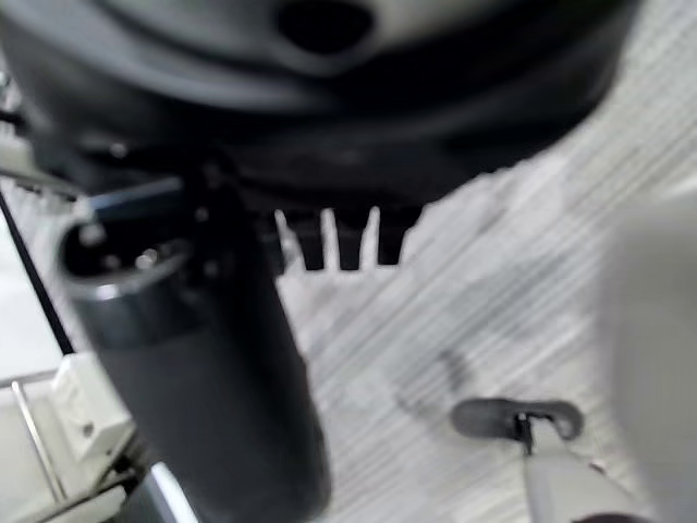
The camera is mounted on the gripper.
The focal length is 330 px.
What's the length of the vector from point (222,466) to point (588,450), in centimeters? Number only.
67
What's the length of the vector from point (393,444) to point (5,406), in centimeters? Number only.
103
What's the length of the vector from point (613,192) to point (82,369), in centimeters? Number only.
121
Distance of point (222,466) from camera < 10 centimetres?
yes
